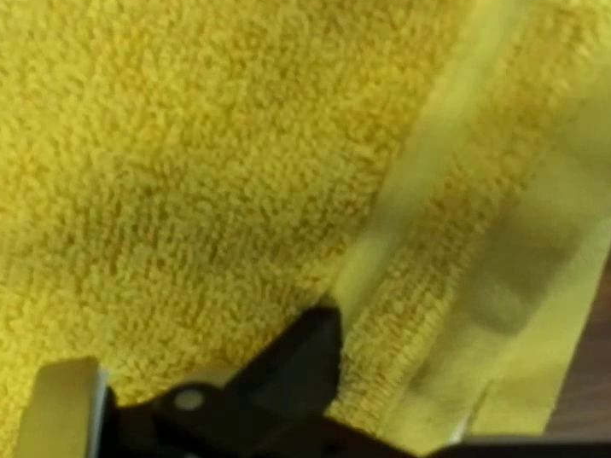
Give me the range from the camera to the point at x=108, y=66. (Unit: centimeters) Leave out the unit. 14.2
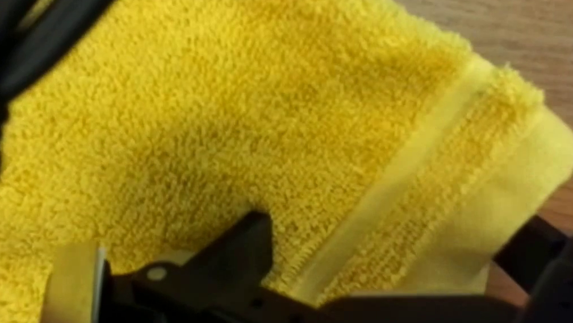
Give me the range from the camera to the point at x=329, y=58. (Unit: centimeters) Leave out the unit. 14.0
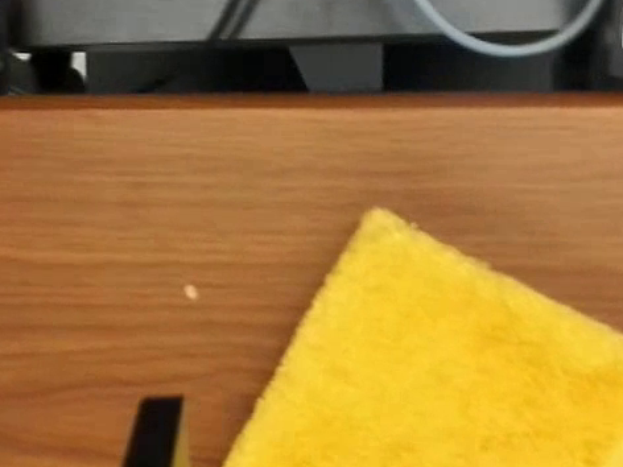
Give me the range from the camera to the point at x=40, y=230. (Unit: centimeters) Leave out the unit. 40.9
